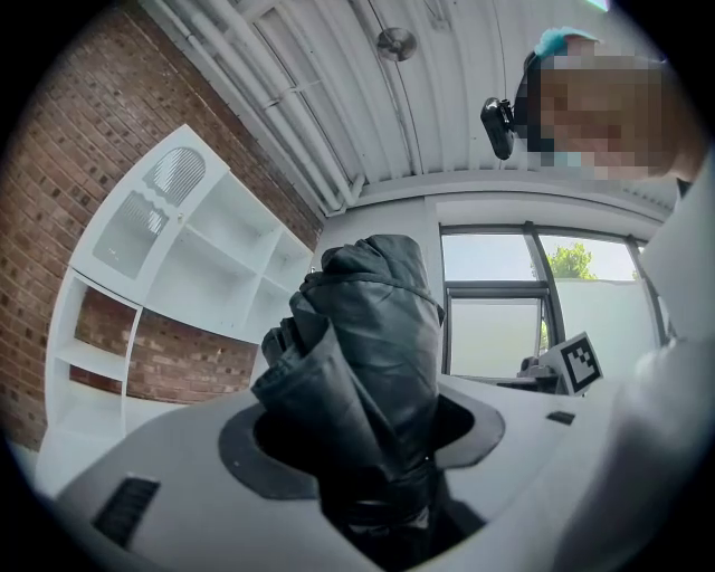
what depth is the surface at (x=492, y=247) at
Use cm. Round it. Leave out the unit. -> 127
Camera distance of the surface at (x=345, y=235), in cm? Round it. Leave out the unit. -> 153
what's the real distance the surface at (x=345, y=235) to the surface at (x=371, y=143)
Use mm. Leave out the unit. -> 847
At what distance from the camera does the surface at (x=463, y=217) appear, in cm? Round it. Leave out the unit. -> 134
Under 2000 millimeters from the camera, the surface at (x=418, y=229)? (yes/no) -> Yes
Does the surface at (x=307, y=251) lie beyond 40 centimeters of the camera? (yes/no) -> Yes
